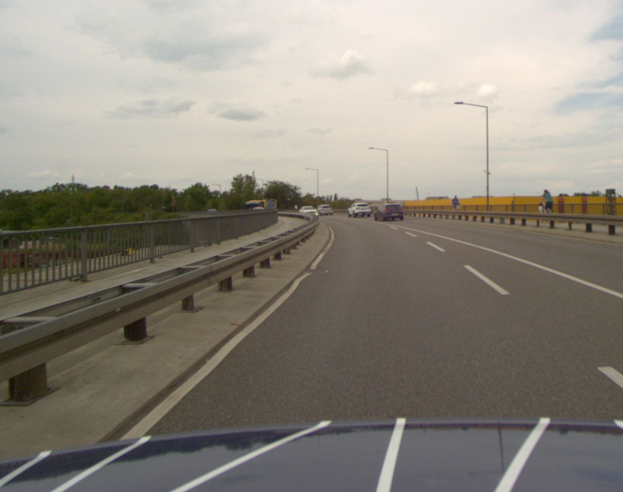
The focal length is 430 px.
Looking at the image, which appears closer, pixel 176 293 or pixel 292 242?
pixel 176 293

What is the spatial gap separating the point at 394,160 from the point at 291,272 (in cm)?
4555

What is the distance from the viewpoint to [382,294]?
300 inches

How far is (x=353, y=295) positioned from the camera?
792 centimetres

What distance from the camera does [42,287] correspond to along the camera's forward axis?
891cm

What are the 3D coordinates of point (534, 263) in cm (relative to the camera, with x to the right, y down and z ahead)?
(534, 47, 937)

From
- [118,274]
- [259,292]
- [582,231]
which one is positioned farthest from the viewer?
[582,231]

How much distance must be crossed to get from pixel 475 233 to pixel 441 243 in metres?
4.18

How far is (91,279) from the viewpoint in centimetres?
895

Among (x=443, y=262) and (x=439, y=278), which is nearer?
(x=439, y=278)

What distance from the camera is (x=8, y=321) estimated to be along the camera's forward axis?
6893 millimetres

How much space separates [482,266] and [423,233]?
34.9 feet

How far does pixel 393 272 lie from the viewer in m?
9.92

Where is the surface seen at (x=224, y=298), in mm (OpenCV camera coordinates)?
(-1341, 847, 7667)

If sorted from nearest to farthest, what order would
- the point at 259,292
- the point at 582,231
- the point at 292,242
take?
the point at 259,292 < the point at 292,242 < the point at 582,231

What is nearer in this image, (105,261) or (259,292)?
(259,292)

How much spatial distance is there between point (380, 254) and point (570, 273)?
6174 millimetres

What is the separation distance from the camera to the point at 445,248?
13708 millimetres

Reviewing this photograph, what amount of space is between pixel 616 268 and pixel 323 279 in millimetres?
6369

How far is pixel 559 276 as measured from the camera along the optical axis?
7.83 m

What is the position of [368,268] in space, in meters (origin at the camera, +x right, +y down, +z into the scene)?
(1.51, 0.57, 10.73)

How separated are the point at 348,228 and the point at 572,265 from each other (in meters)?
19.9

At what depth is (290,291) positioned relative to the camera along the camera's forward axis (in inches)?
340
